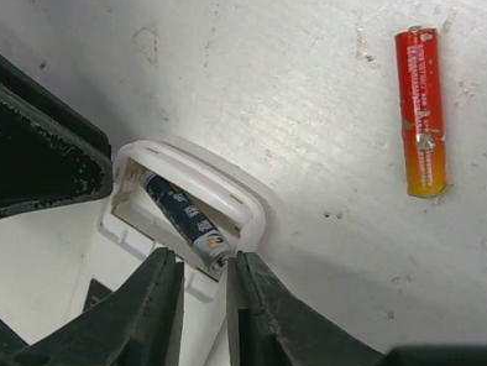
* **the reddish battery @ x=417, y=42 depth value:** 132 mm
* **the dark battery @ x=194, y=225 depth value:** 163 mm
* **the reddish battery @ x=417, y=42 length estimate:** 43 mm
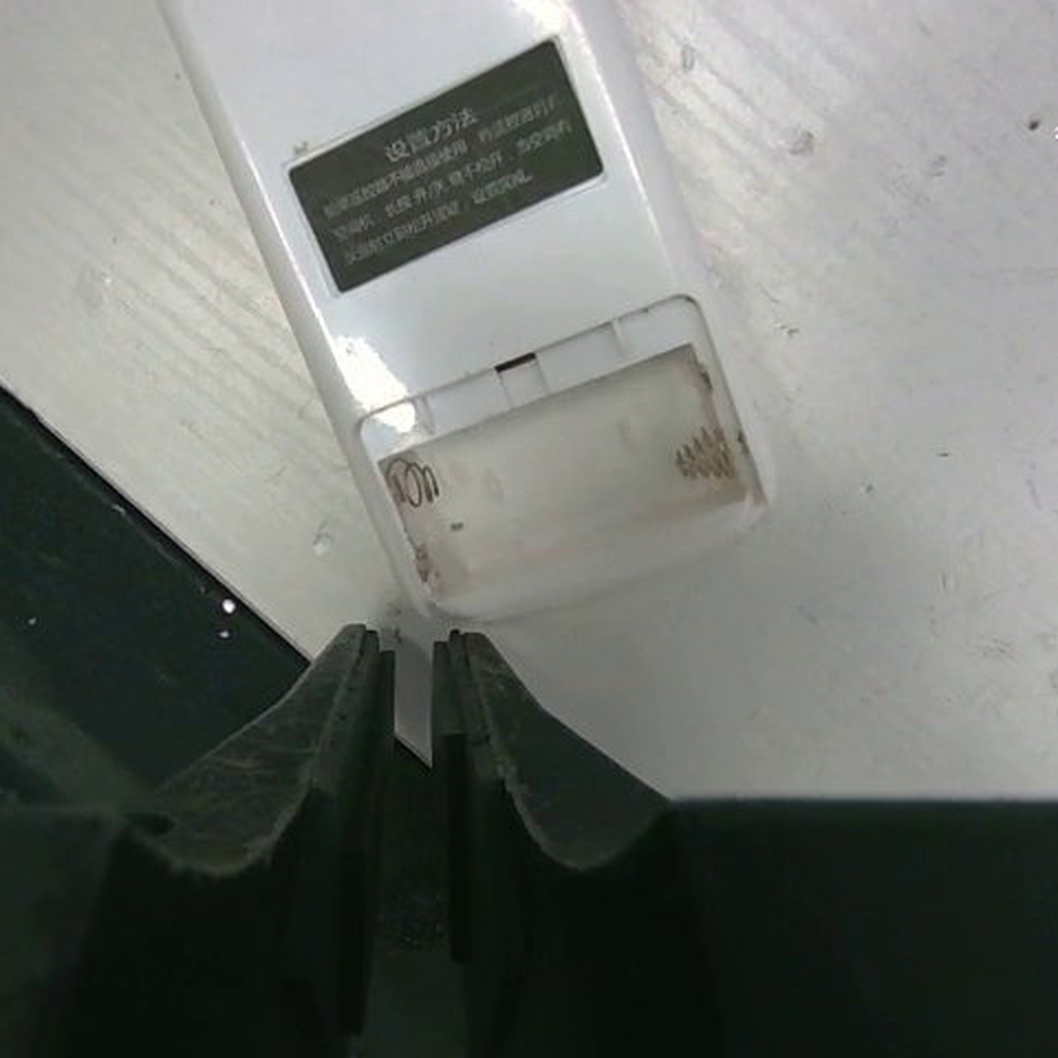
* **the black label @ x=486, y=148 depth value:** 119 mm
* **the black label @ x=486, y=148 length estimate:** 37 mm
